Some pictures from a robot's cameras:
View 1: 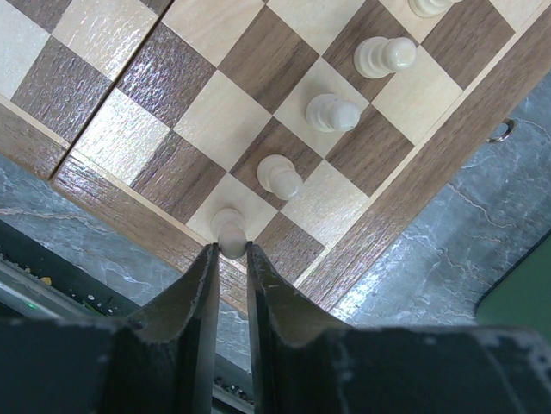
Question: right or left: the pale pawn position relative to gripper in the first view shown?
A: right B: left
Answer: A

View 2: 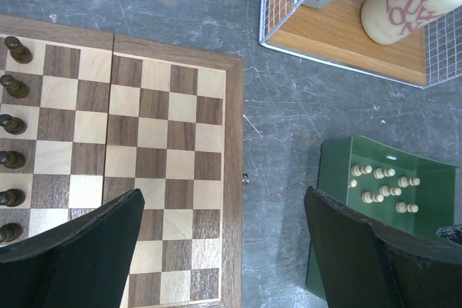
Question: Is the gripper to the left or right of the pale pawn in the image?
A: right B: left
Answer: B

